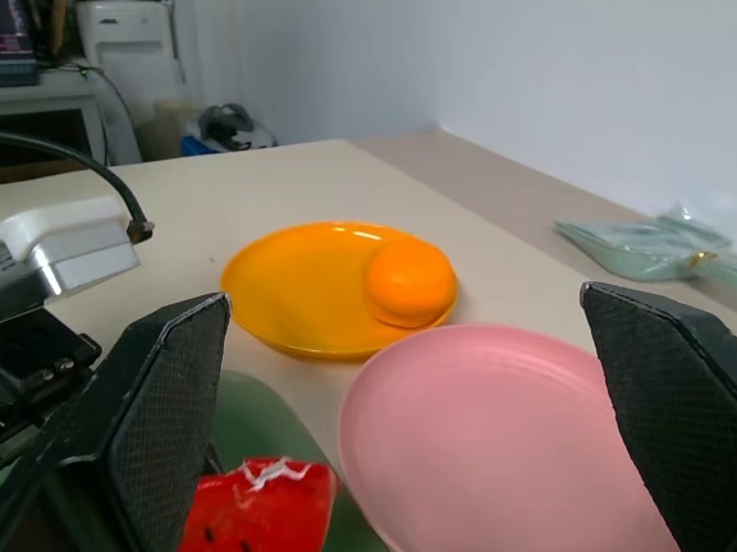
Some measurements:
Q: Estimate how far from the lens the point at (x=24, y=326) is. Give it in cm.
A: ~17.4 cm.
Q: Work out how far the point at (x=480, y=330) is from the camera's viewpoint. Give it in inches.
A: ~14.7 in.
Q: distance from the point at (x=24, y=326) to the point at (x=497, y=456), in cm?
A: ~24.2 cm.
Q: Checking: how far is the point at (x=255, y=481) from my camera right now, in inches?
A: ~7.5 in.
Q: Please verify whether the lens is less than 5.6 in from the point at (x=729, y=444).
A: Yes.
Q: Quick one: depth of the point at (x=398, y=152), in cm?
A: ~78.6 cm.
